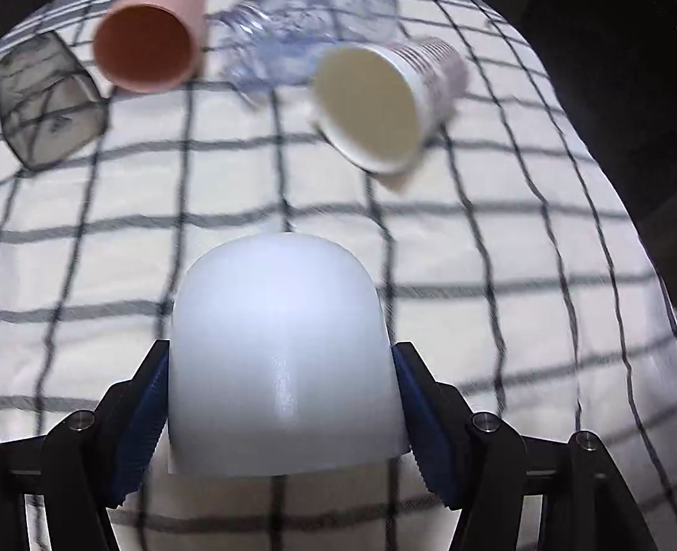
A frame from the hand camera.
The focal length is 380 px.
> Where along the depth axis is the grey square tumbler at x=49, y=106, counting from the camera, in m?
I'd estimate 0.193 meters.
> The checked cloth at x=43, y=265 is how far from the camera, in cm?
Looks like 15.6 centimeters.
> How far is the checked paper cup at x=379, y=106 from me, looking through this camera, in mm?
176 millimeters, roughly.
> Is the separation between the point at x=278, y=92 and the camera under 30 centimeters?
yep
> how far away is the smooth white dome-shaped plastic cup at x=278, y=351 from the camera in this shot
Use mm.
Estimated at 82 millimeters.
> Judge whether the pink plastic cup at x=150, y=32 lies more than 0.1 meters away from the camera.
yep
